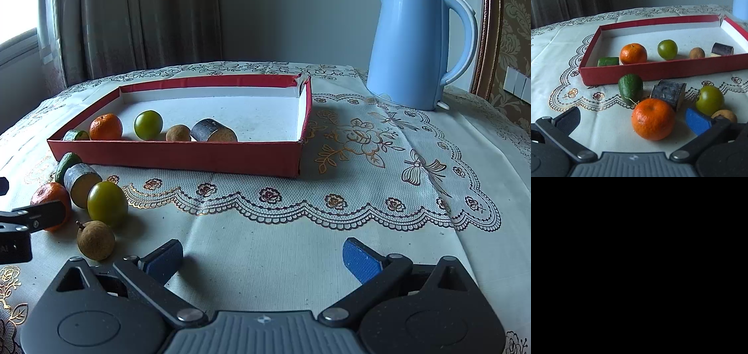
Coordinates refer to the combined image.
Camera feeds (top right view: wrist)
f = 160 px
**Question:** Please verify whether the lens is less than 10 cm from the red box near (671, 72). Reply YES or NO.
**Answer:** NO.

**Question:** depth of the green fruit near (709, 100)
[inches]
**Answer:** 6.5 in.

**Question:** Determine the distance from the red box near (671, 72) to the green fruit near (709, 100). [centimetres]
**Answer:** 7.9 cm.

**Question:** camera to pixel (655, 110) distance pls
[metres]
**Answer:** 0.157 m.

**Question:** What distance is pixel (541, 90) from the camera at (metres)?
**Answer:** 0.245 m.

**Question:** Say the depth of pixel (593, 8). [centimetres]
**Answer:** 109.9 cm.

